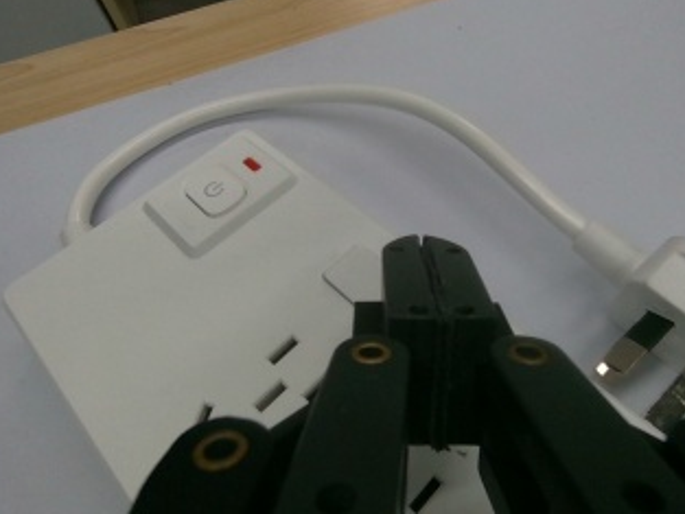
Want the power button at pixel (217, 191) farther from the image centre? Push it from which side, left or right?
1. right
2. left
1. right

After spinning the image a full circle, would the power button at pixel (217, 191) lie right or left of centre?
1. right
2. left
2. left

